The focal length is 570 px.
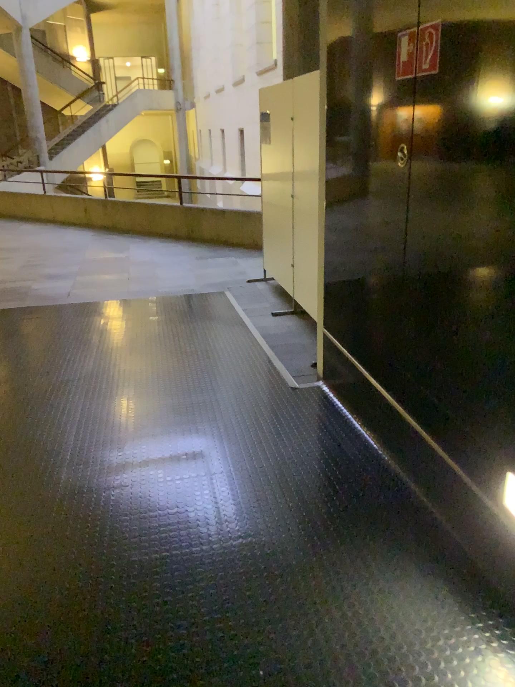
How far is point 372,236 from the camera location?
91.3 inches

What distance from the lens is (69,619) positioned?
1652mm

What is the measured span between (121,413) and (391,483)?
1.47m

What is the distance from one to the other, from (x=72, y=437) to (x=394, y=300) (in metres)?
1.66

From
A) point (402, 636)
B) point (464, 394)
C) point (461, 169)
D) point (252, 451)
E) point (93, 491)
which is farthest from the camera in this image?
point (252, 451)

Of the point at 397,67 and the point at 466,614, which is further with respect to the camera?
the point at 397,67

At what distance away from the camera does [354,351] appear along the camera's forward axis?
111 inches

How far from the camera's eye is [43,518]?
2.15m

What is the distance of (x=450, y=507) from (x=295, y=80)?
344cm

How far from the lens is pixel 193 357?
385 cm

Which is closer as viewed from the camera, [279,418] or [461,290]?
[461,290]

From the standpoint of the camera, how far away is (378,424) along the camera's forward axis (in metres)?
2.59

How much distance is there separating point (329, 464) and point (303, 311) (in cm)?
261

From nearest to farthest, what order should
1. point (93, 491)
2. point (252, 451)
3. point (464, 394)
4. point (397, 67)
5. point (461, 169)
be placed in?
point (461, 169)
point (464, 394)
point (397, 67)
point (93, 491)
point (252, 451)

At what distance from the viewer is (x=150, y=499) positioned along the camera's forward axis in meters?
2.23

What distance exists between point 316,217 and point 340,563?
3.07 meters

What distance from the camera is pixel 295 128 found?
14.1ft

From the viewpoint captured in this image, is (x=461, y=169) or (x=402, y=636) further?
(x=461, y=169)

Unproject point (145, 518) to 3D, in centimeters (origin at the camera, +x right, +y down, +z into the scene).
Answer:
(-41, 68, 211)

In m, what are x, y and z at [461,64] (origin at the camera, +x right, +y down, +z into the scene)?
(0.58, -0.77, 1.62)

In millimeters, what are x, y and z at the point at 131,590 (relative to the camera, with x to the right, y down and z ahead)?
(-386, 786, 1757)

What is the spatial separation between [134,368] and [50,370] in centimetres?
54

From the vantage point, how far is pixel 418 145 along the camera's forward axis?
1.91 m
